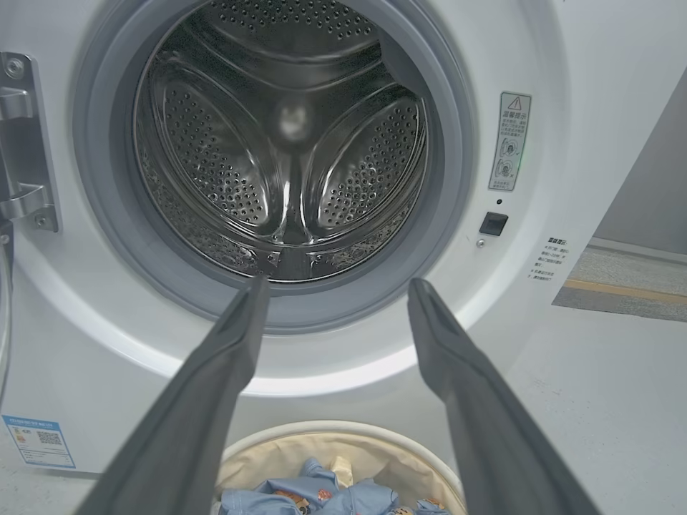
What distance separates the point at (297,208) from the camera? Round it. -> 28 inches
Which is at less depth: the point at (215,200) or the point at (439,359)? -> the point at (439,359)
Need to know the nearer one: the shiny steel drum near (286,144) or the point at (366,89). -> the point at (366,89)
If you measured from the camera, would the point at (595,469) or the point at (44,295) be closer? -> the point at (44,295)
